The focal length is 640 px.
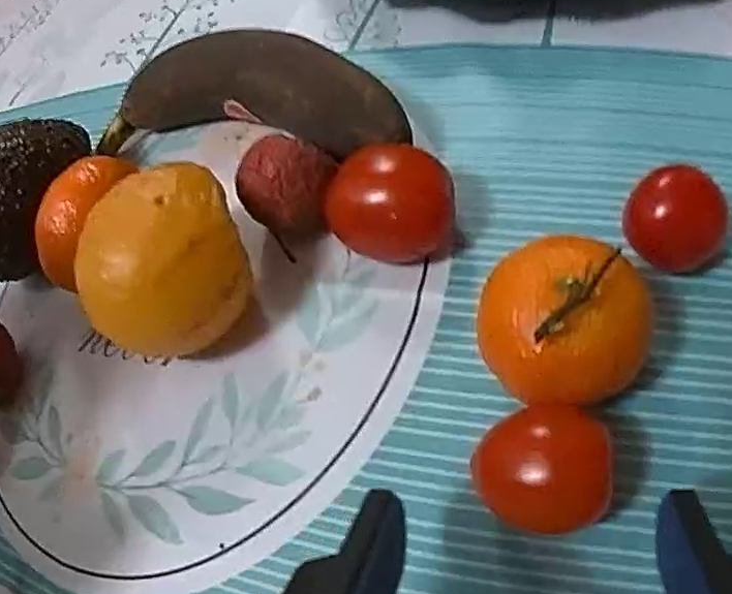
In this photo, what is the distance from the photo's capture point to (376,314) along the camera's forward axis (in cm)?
17.7

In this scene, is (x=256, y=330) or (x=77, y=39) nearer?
(x=256, y=330)

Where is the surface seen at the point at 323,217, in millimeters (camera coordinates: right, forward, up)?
(-13, 188, 24)

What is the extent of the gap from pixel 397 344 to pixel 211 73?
0.131m

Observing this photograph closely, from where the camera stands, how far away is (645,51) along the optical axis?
0.200m

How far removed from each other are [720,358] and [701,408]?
0.014 meters

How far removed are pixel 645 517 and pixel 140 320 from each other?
13.5 cm

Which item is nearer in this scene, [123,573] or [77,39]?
[123,573]

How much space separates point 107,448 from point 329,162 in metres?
0.112

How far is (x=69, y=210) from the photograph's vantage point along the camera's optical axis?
192 millimetres

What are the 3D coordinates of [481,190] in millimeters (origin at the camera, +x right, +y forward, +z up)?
(34, 188, 32)

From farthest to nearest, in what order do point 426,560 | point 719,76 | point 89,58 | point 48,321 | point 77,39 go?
point 77,39 → point 89,58 → point 48,321 → point 719,76 → point 426,560

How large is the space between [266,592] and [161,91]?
190 mm

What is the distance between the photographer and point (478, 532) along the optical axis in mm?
137

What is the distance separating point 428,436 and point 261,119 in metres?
0.133

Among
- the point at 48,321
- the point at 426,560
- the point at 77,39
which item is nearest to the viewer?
the point at 426,560

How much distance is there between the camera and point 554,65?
20.9 centimetres

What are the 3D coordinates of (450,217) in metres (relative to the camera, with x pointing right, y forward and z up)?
(0.022, 0.168, 0.021)

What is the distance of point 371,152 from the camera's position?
0.172m

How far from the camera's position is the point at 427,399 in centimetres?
15.8

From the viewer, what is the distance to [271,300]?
19.2cm

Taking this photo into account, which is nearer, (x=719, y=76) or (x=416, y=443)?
(x=416, y=443)

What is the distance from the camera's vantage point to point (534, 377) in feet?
0.418
